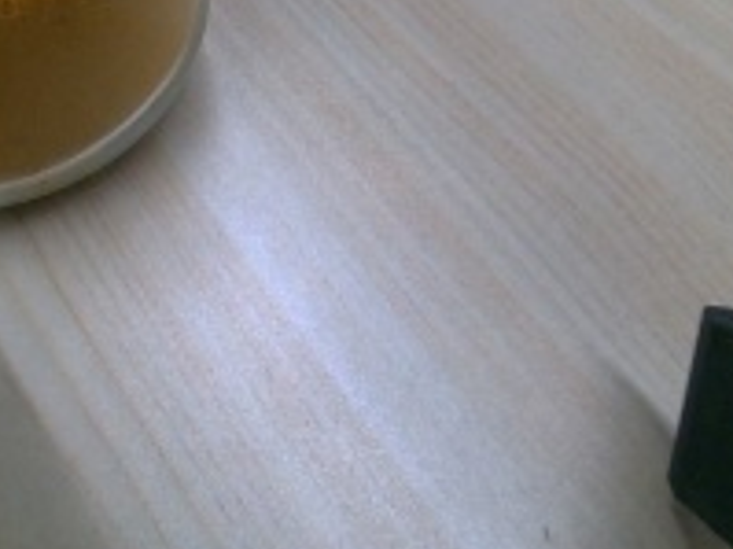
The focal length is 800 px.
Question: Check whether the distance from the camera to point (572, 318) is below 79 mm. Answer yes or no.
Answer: No

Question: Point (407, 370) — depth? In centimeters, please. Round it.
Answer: 11 cm

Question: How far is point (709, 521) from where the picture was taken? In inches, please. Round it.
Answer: 3 in

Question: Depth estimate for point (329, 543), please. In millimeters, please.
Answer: 94 mm

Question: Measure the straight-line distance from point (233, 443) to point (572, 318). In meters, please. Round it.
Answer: 0.05 m

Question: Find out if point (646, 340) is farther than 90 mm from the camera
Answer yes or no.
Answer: Yes

